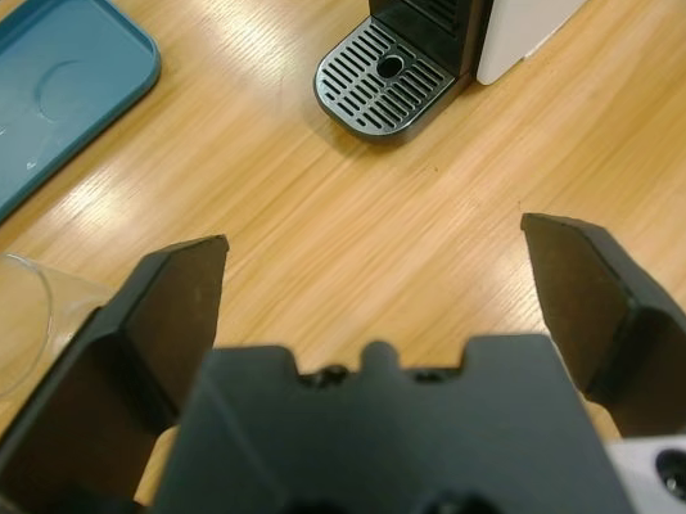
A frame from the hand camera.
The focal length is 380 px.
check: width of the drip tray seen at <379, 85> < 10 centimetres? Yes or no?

Yes

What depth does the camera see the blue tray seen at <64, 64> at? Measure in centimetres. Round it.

32 centimetres

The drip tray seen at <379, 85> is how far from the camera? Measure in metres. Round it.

0.26 metres

